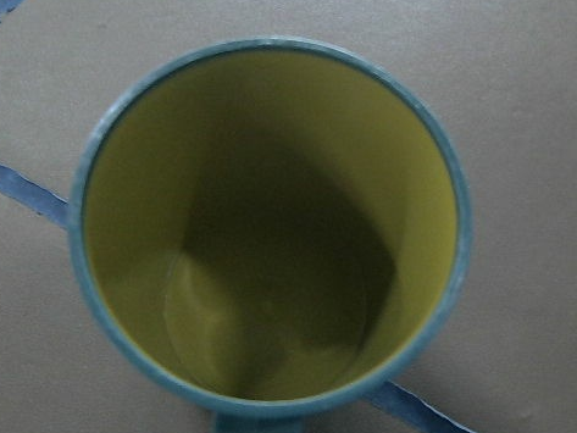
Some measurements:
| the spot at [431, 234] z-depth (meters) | 0.138 |
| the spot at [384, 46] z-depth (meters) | 0.254 |
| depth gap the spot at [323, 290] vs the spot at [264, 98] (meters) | 0.056 |
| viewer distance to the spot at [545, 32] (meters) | 0.263 |
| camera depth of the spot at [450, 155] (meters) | 0.125 |
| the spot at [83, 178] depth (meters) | 0.117 |
